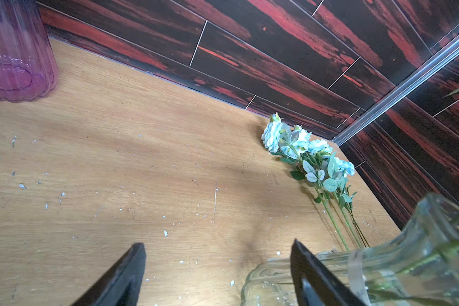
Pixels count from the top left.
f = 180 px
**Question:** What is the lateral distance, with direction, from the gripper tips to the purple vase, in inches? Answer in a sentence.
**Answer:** In the left-right direction, the purple vase is displaced from the claw by 10.0 inches to the left.

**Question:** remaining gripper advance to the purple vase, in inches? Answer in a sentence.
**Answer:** In the gripper's forward direction, the gap from the tips to the purple vase measures 6.9 inches.

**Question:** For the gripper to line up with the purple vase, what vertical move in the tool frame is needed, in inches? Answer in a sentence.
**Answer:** According to the wrist camera, the purple vase sits relative to the claw's center line at 3.2 inches up.

